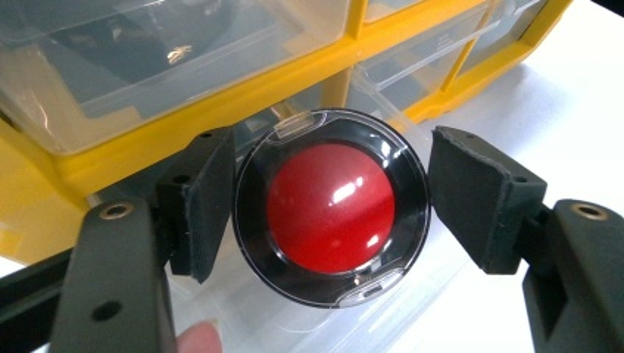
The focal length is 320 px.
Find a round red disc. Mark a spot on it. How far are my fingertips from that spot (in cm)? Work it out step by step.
Where the fingertips would meet: pixel (326, 162), depth ≈ 10.8 cm
Round red disc: pixel (330, 202), depth ≈ 8.8 cm
Ahead = object depth - fingertip depth = 8.8 - 10.8 = -2.0 cm
Right of the fingertips ≈ 0.0 cm
Down from the fingertips ≈ 1.2 cm
Straight-line distance = sqrt(ahead^2 + right^2 + down^2) = sqrt((-2.0)^2 + 0.0^2 + 1.2^2) = 2.3 cm
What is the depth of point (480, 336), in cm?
19.1
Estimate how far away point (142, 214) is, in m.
0.07
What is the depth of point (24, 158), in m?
0.08
